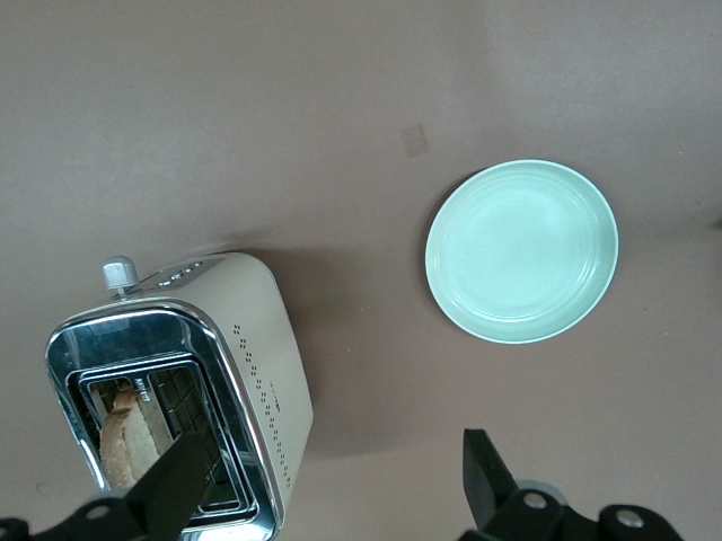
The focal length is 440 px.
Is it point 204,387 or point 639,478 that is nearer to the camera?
point 204,387

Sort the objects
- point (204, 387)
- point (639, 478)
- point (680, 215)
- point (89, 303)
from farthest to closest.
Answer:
point (639, 478) > point (89, 303) > point (680, 215) > point (204, 387)

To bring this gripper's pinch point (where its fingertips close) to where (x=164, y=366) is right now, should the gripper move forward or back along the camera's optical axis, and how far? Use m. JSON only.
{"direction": "forward", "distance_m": 0.171}

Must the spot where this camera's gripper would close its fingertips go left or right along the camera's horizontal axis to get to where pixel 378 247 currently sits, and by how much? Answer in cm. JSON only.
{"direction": "right", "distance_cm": 2.6}

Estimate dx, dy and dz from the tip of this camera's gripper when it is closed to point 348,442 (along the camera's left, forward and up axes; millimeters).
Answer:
(11, 399, -154)

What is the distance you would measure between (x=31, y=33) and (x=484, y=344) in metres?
0.585

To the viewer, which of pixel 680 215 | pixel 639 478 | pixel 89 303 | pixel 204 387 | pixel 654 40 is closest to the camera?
pixel 204 387

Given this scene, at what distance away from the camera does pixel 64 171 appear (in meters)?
0.480

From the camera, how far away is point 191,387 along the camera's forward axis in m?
0.380

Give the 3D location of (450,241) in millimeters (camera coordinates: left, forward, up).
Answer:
(-93, 472, 36)

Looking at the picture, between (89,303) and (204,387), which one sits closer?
(204,387)

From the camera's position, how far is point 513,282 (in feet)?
1.590

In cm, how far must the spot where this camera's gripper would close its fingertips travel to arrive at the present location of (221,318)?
21.2

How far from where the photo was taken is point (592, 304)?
472 mm

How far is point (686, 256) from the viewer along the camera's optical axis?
47.4 cm

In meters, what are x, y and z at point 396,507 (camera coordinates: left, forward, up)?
(-0.043, 0.591, -0.316)

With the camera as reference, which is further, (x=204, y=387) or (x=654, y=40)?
(x=654, y=40)

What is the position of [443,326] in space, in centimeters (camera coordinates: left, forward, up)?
(-9.3, 51.1, -5.9)

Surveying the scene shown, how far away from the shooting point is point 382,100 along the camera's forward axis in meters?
0.444

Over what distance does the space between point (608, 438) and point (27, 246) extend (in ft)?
2.431

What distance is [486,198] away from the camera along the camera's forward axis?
0.458 metres

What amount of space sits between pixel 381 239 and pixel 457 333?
14.3 cm

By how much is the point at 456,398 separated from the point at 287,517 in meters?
0.297

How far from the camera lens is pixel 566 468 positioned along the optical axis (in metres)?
0.559

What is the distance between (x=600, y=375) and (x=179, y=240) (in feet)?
1.702

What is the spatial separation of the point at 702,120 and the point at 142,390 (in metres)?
0.578

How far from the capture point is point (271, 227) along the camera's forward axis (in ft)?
1.598
